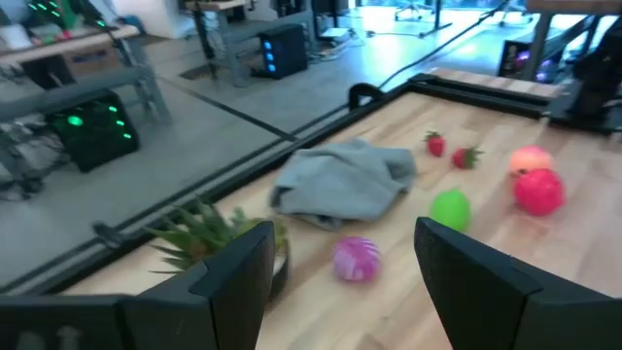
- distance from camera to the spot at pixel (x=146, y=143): 273.1 centimeters
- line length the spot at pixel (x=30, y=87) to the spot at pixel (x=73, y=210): 184.7 centimeters
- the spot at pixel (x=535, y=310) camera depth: 5.4 centimeters
